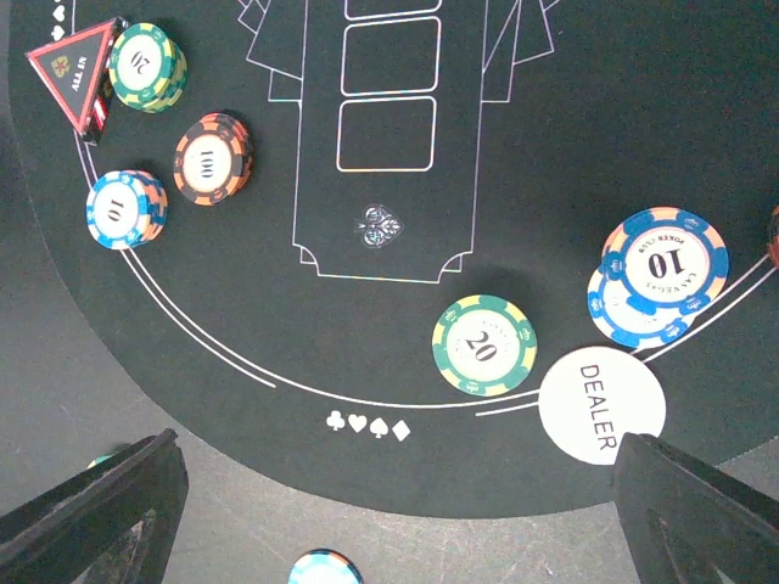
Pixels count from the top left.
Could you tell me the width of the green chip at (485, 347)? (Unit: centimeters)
4.0
